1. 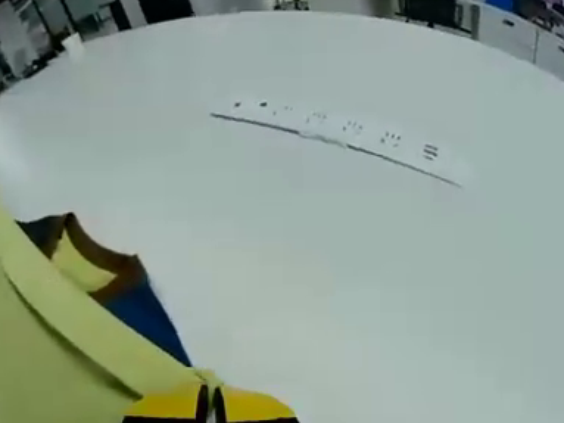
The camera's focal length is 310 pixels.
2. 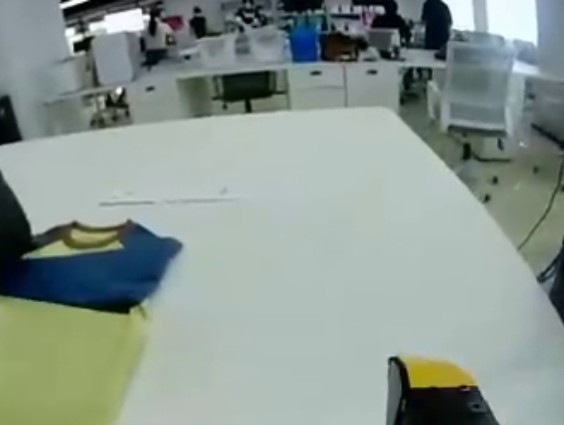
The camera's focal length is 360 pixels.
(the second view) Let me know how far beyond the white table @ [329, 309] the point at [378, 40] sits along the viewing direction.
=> 2.153 m.
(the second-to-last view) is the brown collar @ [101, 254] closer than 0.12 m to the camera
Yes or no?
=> No.
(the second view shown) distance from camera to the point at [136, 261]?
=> 0.479 m.
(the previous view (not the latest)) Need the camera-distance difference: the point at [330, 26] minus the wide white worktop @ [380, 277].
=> 0.430 m.
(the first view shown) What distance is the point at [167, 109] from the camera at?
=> 0.404 m.
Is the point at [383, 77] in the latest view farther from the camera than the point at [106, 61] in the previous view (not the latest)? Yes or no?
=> Yes.
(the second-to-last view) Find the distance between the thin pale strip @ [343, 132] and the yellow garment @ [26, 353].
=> 0.349 m.
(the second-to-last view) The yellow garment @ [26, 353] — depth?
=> 0.153 m.
